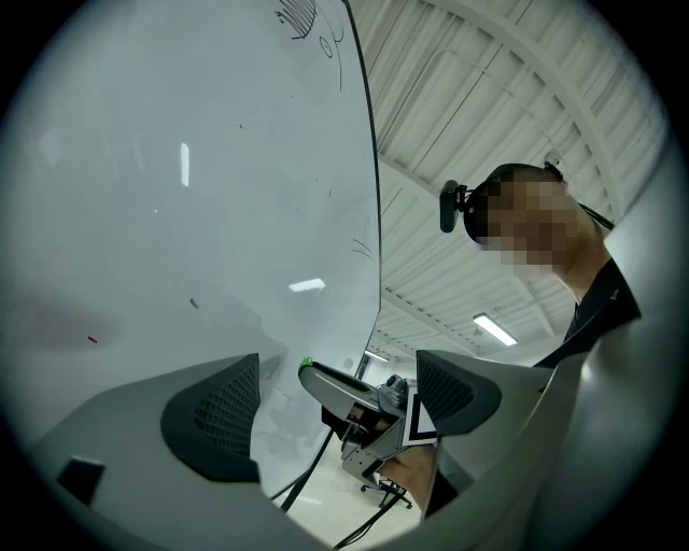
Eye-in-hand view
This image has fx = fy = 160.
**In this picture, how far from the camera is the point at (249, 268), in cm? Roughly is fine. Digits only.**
13

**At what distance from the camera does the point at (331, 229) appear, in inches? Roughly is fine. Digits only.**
10

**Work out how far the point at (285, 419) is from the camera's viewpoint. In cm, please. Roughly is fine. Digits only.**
22

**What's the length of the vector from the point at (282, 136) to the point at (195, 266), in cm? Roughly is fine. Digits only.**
14

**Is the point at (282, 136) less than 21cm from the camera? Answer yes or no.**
Yes

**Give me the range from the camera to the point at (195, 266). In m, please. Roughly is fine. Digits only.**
0.09

